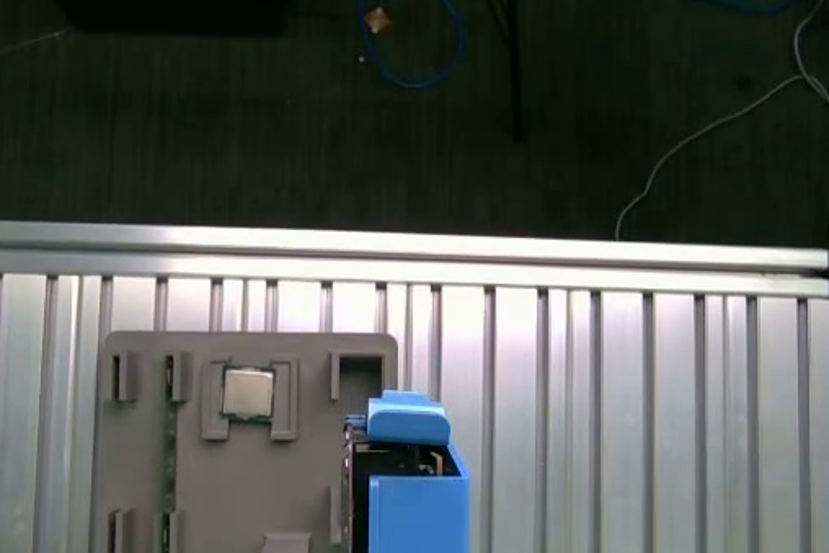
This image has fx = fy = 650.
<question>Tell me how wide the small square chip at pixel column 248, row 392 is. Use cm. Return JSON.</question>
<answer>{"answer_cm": 3.3}</answer>
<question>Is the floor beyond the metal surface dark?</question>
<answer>Yes, it is dark.</answer>
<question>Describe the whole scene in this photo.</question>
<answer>A grey plastic fixture holding a small square metallic chip sits on a ribbed, silver metal surface, with a bright blue device partly over its right side. Beyond the edge of the metal surface is a dark floor with some blue and pale cables lying on it.</answer>
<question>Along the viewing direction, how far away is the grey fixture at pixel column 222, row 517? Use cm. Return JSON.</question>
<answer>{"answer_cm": 44.8}</answer>
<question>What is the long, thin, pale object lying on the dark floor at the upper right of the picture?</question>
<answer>A cable</answer>
